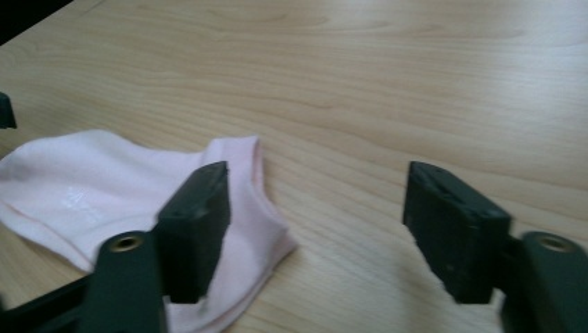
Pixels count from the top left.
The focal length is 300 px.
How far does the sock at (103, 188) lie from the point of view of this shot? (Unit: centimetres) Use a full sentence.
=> From the viewpoint of this photo, the sock at (103, 188) is 17.0 cm away.
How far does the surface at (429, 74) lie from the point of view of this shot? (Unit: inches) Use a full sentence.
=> Relative to the camera, the surface at (429, 74) sits at a depth of 7.1 in.
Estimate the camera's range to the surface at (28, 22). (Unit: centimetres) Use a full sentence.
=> The surface at (28, 22) is at a depth of 46.2 cm.
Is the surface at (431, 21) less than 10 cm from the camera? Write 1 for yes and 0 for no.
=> 0
